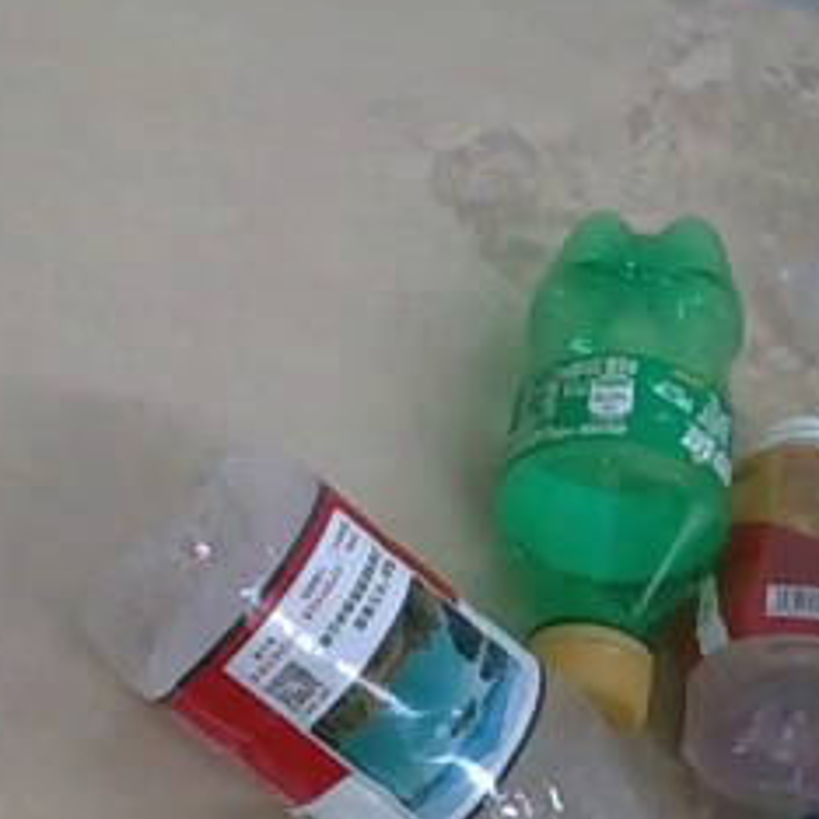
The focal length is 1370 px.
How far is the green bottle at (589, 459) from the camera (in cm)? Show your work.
Real size: about 5.7 cm
Opposite edges: (509, 445), (730, 485)
Apparent size = sqrt((730 - 509)^2 + (485 - 445)^2) = 225 px
Distance from the camera = focal length * real size / apparent size = 1370 * 5.7 / 225 = 34.7 cm
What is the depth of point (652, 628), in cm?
34.7
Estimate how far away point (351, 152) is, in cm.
44.5
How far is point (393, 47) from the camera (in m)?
0.479
